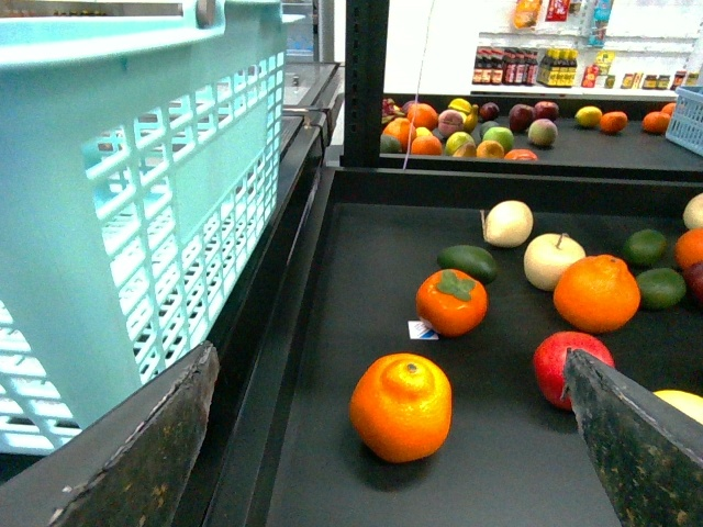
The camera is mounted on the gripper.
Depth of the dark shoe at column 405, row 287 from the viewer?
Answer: I don't see the dark shoe anywhere in the frame.
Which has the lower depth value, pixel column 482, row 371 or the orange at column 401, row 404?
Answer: The orange at column 401, row 404
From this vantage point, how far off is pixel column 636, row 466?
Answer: 3.1 inches
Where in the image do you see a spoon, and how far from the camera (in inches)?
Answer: I don't see any spoon in this image.
